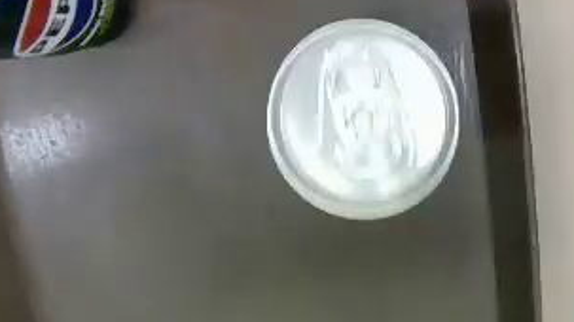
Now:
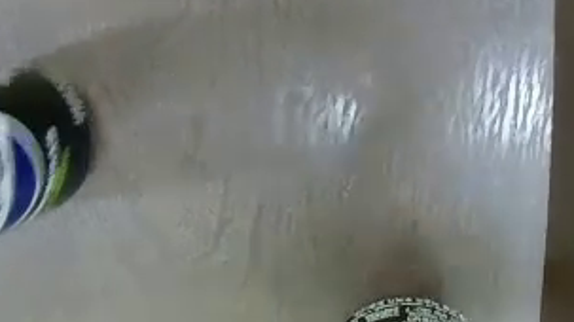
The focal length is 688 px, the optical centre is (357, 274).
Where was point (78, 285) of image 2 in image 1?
[129, 109]
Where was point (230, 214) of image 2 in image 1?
[236, 34]
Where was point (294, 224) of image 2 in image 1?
[282, 33]
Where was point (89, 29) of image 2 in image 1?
out of view
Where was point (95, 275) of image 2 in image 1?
[141, 99]
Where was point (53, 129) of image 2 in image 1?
out of view
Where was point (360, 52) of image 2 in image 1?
out of view
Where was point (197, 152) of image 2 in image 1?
out of view
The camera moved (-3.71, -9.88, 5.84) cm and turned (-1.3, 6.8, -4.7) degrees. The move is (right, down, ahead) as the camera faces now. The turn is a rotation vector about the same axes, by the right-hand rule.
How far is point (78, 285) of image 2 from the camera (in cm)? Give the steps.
Match in image 1: (129, 109)
Lens distortion: too large to triangulate
Estimated depth: about 23.4 cm
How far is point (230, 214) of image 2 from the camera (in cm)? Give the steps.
Match in image 1: (236, 34)
Lens distortion: too large to triangulate
Estimated depth: about 22.0 cm
